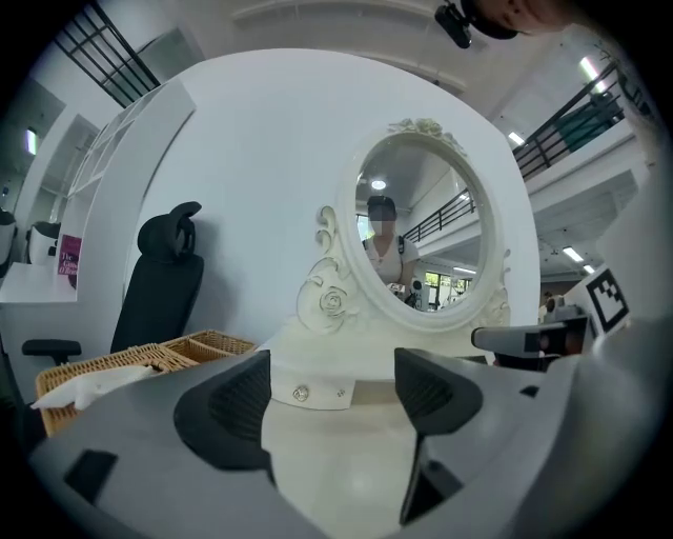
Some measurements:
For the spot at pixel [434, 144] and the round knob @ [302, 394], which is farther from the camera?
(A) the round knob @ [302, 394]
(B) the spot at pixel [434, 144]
(B)
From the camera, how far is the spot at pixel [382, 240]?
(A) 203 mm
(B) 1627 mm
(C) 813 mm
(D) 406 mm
(D)
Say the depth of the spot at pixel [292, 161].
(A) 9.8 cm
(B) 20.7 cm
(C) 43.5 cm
(C)
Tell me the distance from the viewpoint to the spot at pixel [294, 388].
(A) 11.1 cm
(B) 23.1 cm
(B)
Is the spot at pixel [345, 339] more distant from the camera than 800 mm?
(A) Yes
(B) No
(B)
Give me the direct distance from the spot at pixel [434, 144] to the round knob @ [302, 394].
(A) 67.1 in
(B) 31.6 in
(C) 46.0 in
(B)
